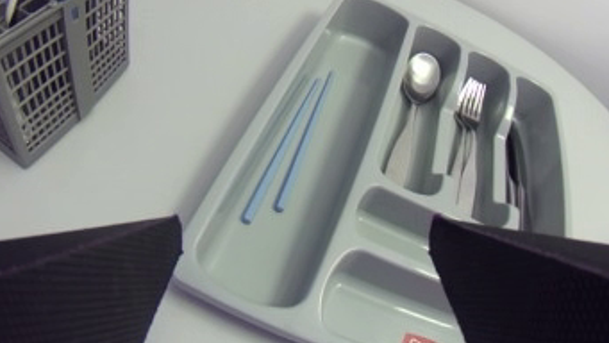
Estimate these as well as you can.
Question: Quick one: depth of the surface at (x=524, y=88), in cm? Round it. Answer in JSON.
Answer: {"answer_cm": 42}

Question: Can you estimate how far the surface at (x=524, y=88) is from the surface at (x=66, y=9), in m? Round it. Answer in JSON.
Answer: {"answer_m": 0.46}

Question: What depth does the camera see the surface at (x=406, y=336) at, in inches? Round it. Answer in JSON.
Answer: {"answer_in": 10}

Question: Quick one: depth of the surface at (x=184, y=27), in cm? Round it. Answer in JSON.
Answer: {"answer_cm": 40}

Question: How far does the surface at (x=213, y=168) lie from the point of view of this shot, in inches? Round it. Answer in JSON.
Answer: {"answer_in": 12}

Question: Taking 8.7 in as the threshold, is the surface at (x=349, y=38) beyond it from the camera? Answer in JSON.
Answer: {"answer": true}

